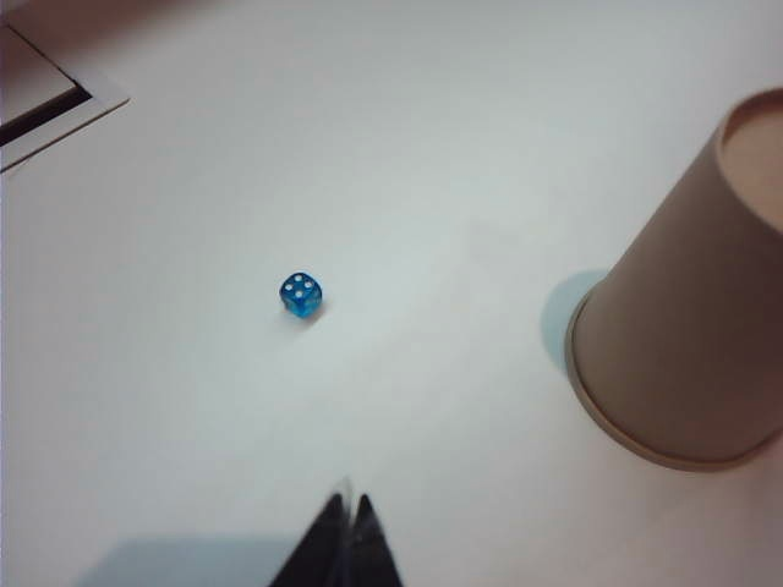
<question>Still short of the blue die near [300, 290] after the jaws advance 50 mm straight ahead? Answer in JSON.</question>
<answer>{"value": true}</answer>
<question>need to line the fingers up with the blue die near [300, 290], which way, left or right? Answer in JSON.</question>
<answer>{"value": "left"}</answer>
